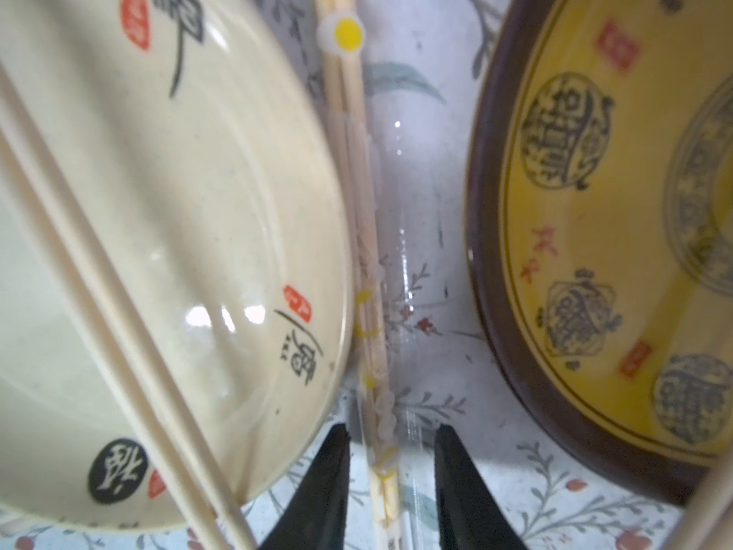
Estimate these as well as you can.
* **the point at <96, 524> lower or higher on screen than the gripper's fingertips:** lower
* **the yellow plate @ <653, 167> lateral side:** right
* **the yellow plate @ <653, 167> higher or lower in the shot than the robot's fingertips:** higher
